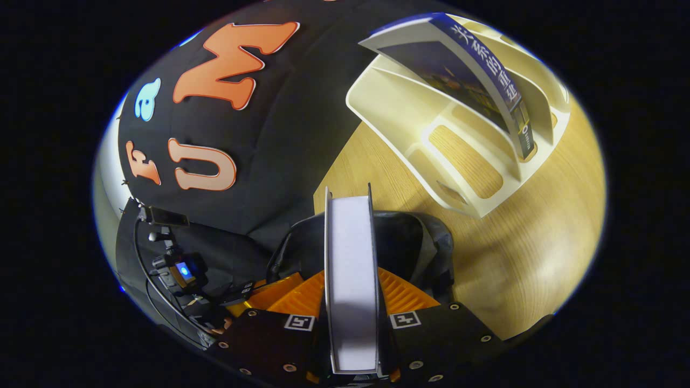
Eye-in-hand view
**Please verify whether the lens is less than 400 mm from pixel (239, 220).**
no

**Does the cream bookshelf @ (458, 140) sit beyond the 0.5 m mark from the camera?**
no

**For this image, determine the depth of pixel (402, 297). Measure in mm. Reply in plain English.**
The distance from the camera to pixel (402, 297) is 88 mm.

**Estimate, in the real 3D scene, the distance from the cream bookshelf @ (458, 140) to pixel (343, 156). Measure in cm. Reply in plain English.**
The estimated distance from pixel (343, 156) to the cream bookshelf @ (458, 140) is 45.6 cm.

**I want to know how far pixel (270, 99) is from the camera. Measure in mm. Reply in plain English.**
Pixel (270, 99) appears at a camera distance of 400 mm.

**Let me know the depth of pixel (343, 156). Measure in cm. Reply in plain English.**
The distance between the lens and pixel (343, 156) is 64.5 cm.

